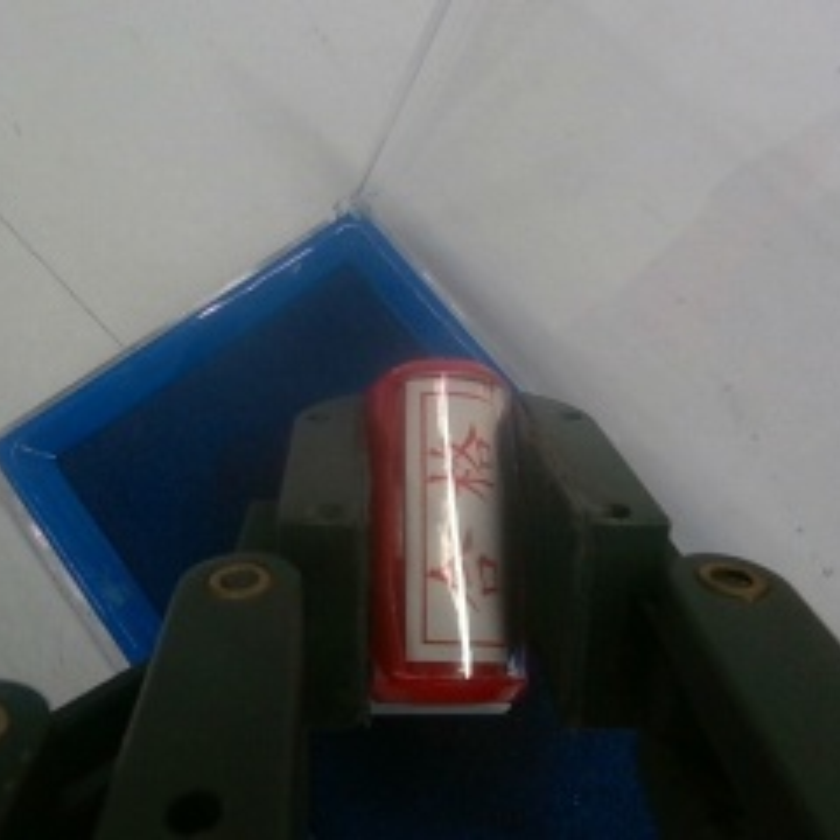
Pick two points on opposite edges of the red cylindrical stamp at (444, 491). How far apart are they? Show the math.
True span ≈ 4.1 cm
Edges: (443, 361), (448, 704)
Span in the image = √((448 - 443)² + (704 - 361)²) = 343 px
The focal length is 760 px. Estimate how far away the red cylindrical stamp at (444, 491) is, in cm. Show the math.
Distance from the camera = focal length · true span / span in the image = 760 · 4.1 / 343 = 9.1 cm
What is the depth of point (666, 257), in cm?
17.1
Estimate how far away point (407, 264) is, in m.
0.148
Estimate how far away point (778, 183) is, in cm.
18.0
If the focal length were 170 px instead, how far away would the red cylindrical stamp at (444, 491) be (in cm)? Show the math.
Distance from the camera = focal length · true span / span in the image = 170 · 4.1 / 343 = 2.0 cm
